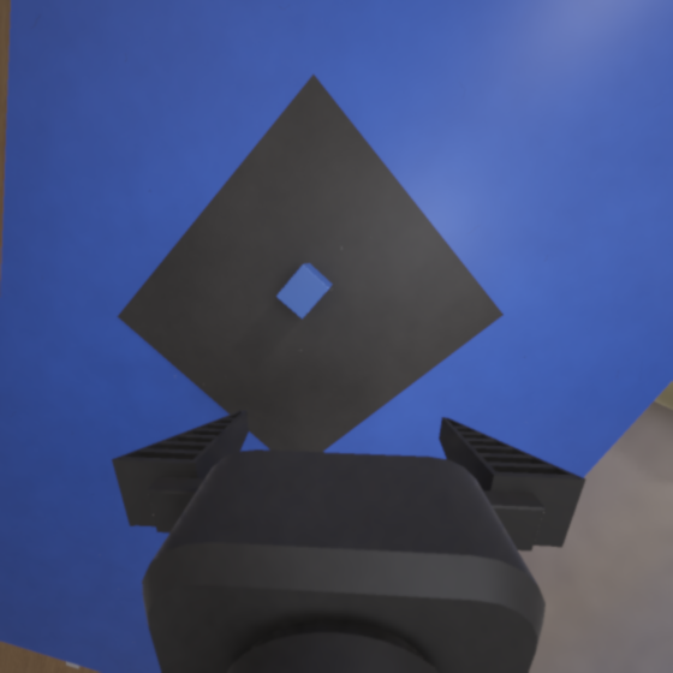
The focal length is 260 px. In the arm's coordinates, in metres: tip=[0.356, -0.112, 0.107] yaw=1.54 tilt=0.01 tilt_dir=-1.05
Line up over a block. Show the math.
Block: at (304, 290)
Where the gripper would land: (346, 337)
Gap right in the picture: about -0.036 m
Gap up in the picture: about 0.051 m
Picture right, in the arm's axes = (cos(yaw), sin(yaw)) = (cos(1.54), sin(1.54)) = (0.031, 1.000)
Picture up, in the arm's axes = (-sin(yaw), cos(yaw)) = (-1.000, 0.031)
Move = gap right * picture right + gap up * picture up = -0.036 * (0.031, 1.000) + 0.051 * (-1.000, 0.031) = (-0.052, -0.034) m
Target = tip + move = (0.356, -0.112) + (-0.052, -0.034) = (0.304, -0.146) m
Distance to move = sqrt((-0.052)^2 + (-0.034)^2) = 0.062 m
Lined up already (within 0.02 m)? 0.062 >= 0.02, so no
